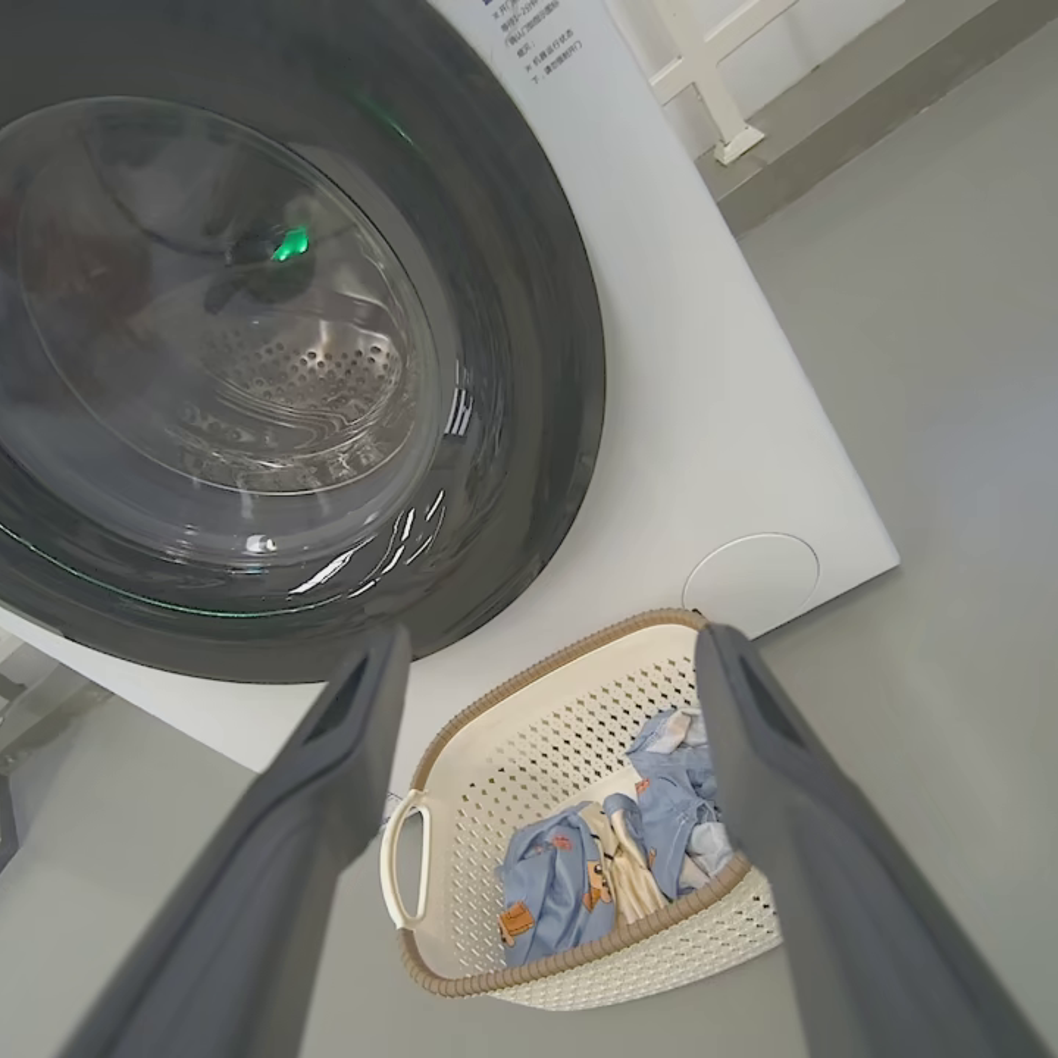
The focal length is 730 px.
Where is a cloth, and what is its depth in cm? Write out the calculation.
Pixel: (559, 901)
Endpoints: (504, 898), (604, 870)
Span in pixels = √((604 − 504)² + (898 − 870)²) = 104 px
Physical span ≈ 7.4 cm
Distance = focal length × physical span / span in pixels = 730 × 7.4 / 104 = 51.9 cm
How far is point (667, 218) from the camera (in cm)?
38.4
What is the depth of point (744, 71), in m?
1.16
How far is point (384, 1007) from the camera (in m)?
0.61
